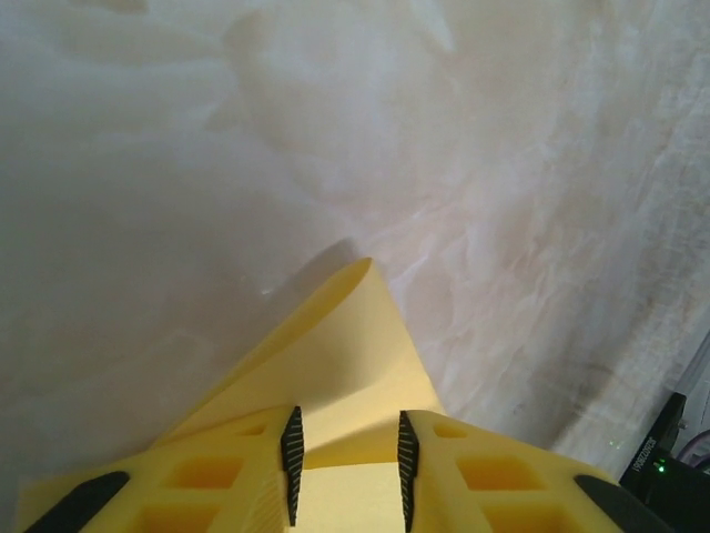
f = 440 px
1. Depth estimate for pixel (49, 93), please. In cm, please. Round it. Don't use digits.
six centimetres
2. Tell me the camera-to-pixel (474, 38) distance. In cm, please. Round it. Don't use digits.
eleven centimetres
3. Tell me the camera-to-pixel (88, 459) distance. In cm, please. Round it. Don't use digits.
seven centimetres
